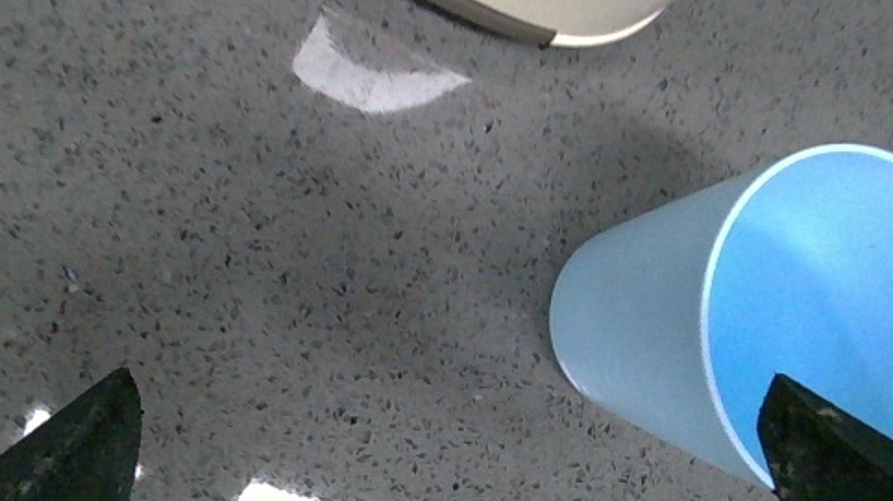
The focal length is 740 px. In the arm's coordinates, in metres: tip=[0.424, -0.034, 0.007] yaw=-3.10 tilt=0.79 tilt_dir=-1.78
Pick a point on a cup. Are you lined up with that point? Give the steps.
Cup: pixel (812, 268)
Where the gripper would land if lowered straight down: (304, 428)
Offset right in the picture: about 0.126 m
Offset up in the picture: about 0.045 m
Picture right, in the arm's axes = (cos(yaw), sin(yaw)) = (cos(-3.10), sin(-3.10)) = (-0.999, -0.042)
Picture up, in the arm's axes = (-sin(yaw), cos(yaw)) = (0.042, -0.999)
Move = offset right * picture right + offset up * picture up = 0.126 * (-0.999, -0.042) + 0.045 * (0.042, -0.999) = (-0.124, -0.050) m
Goal = tip + move = (0.424, -0.034) + (-0.124, -0.050) = (0.300, -0.084) m
Length of the move = sqrt((-0.124)^2 + (-0.050)^2) = 0.134 m
Lined up (within 0.02 m)? 0.134 >= 0.02, so no
